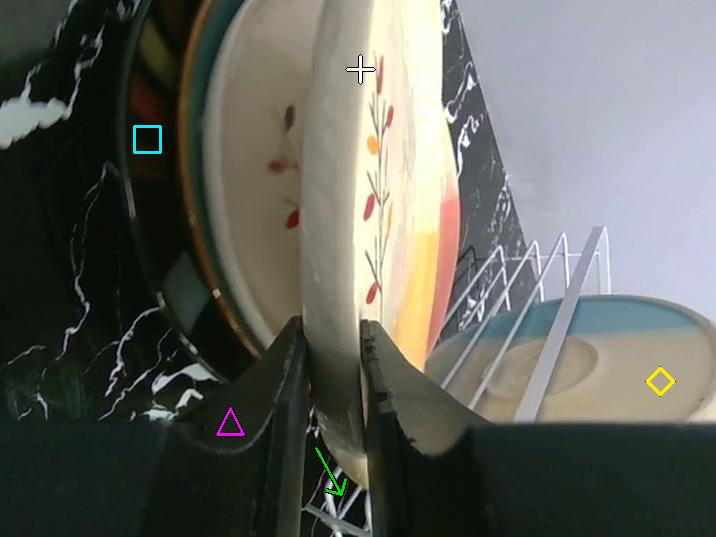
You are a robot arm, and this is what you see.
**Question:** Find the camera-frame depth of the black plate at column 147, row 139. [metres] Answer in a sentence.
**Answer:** It's 0.175 m away.

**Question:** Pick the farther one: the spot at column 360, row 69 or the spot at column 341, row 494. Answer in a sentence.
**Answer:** The spot at column 341, row 494 lies farther out.

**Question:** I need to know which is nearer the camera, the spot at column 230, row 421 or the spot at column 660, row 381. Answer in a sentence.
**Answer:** The spot at column 230, row 421 is closer to the camera.

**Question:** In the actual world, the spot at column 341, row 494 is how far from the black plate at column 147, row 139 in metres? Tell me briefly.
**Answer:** Around 0.227 m.

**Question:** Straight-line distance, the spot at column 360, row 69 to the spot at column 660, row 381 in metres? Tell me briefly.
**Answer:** Around 0.241 m, point to point.

